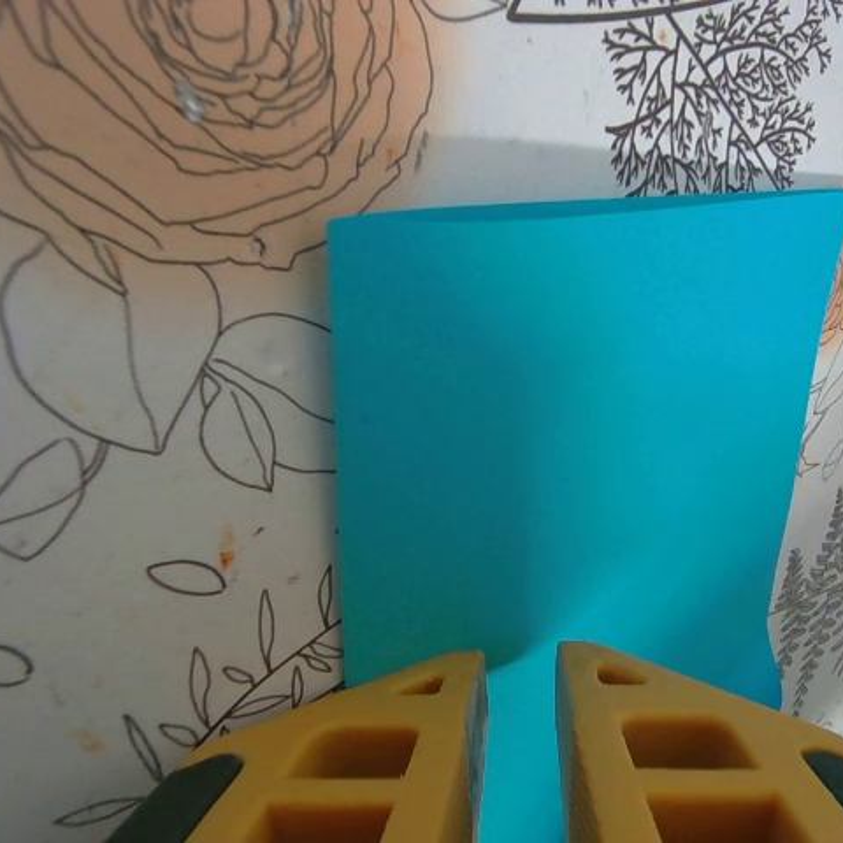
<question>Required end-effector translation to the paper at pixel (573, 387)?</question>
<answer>right: 6 mm, then up: 39 mm, then forward: 10 mm</answer>
